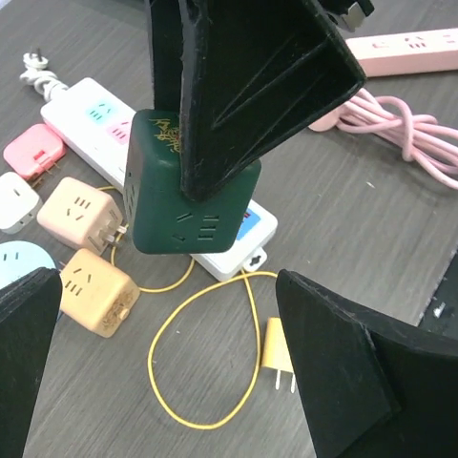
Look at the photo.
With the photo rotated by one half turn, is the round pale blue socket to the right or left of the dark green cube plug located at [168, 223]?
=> right
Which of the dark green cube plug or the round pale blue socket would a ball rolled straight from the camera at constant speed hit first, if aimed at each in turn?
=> the dark green cube plug
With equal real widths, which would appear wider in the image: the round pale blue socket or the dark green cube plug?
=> the dark green cube plug
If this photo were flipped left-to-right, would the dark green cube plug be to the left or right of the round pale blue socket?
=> left
